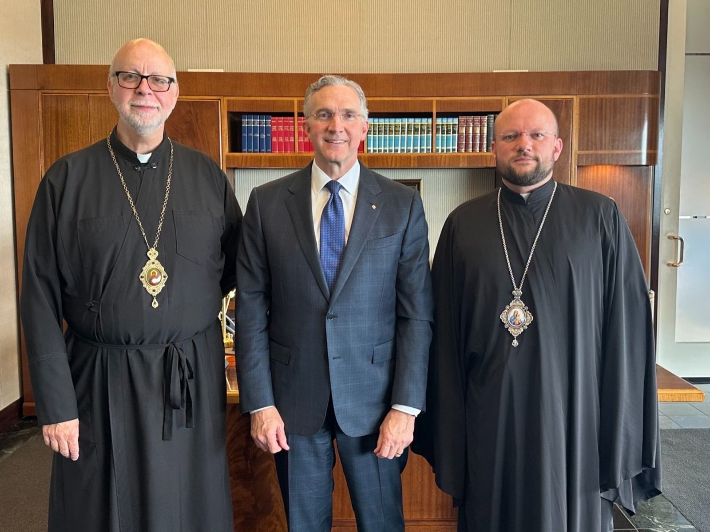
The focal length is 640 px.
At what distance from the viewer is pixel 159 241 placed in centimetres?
176

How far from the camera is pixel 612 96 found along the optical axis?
4526mm

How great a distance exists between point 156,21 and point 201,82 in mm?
976

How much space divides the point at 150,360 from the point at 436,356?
0.85 meters

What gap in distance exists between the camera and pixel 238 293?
1819 mm

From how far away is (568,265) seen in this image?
6.17ft

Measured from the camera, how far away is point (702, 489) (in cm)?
325

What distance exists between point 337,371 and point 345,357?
0.14 feet

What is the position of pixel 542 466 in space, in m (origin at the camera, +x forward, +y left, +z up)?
(1.86, -0.55, -0.58)

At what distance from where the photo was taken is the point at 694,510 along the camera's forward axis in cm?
303

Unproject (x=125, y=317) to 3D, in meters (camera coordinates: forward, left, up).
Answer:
(1.71, 0.61, -0.14)

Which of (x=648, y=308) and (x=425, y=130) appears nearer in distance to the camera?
(x=648, y=308)

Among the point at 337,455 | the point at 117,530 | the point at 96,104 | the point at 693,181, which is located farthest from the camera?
the point at 693,181

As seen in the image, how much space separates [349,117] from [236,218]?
1.63ft

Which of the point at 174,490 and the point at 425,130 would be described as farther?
the point at 425,130

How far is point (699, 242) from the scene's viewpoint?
17.5 ft

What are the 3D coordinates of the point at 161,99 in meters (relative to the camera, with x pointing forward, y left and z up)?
(1.79, 0.54, 0.46)

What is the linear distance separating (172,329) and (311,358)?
1.27ft

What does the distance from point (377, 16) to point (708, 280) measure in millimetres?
3538

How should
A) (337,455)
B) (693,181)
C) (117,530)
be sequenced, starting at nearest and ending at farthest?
(117,530), (337,455), (693,181)

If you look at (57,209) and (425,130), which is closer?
(57,209)

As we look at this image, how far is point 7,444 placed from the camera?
3.93 metres

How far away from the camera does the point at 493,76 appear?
14.8 feet
